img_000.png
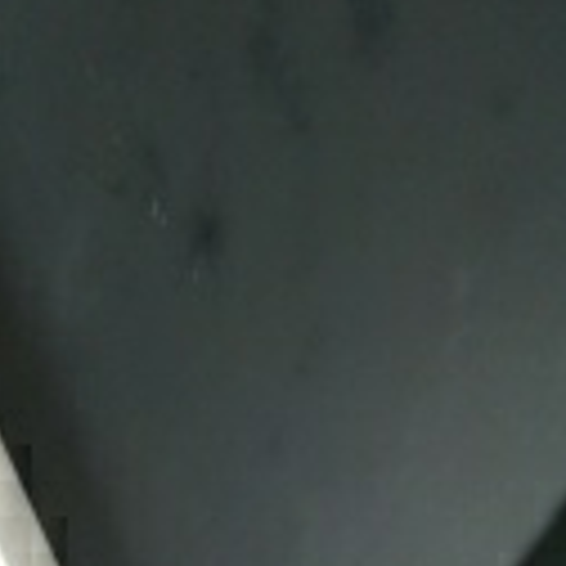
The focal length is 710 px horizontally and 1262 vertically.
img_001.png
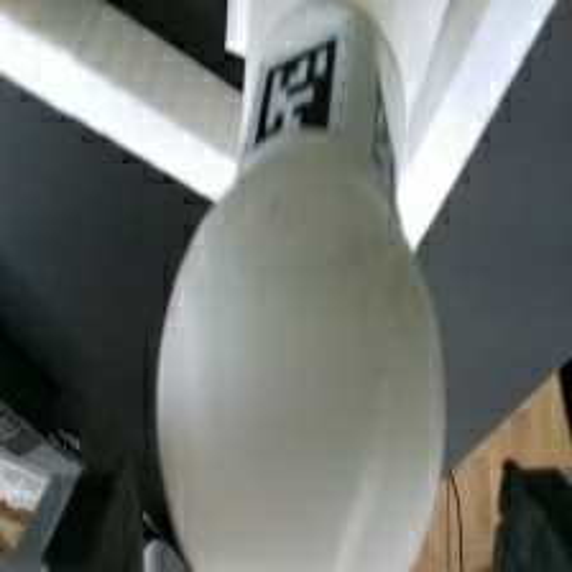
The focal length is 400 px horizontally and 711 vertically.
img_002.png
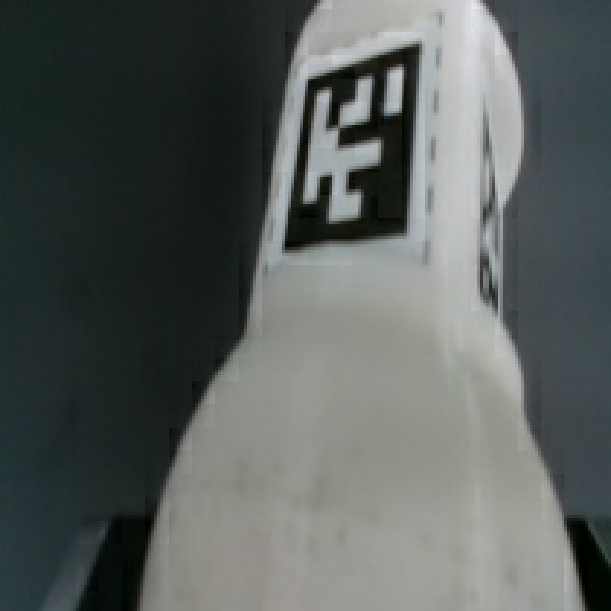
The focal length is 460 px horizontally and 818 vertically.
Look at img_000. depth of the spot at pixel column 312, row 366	20.7 cm
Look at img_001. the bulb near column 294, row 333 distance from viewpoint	6.7 cm
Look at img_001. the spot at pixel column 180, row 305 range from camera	7.5 cm
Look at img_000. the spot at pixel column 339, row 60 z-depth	20.3 cm
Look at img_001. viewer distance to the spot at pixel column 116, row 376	36.0 cm
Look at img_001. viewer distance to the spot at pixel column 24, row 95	23.2 cm
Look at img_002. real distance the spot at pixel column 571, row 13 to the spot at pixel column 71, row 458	20.7 cm
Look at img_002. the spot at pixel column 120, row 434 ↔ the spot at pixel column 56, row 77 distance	7.0 cm
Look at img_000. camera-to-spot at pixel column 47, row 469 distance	19.6 cm
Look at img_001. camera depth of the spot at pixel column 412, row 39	12.1 cm
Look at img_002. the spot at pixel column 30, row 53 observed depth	15.1 cm
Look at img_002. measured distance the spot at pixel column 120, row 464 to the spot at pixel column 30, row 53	8.1 cm
